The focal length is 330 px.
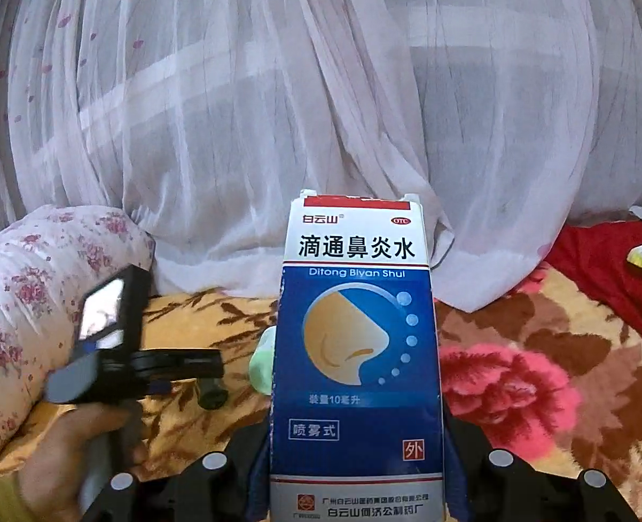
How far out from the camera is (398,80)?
415 mm

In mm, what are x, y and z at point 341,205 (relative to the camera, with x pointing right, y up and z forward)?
(8, 22, 128)

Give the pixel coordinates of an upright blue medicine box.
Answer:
[356,363]

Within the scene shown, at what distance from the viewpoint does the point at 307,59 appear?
428mm

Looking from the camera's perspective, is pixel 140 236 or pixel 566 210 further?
pixel 140 236

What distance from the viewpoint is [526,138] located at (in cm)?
39.1

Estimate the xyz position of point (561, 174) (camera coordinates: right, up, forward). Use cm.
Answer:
(31.6, 13.4, 34.8)

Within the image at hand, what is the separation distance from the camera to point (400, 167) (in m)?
0.434

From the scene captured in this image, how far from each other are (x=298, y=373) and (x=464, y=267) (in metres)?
0.422

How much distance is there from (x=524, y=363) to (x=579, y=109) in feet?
1.186

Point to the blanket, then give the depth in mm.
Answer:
(596, 427), 185 mm

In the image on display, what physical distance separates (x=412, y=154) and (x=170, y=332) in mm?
490

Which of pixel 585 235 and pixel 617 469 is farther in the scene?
pixel 585 235

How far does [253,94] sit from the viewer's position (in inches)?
19.68

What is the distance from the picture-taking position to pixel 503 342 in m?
0.333

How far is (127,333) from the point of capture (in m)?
0.205

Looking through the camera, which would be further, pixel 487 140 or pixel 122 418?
pixel 487 140

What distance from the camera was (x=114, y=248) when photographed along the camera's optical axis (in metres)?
0.601

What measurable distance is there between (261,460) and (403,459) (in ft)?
0.137
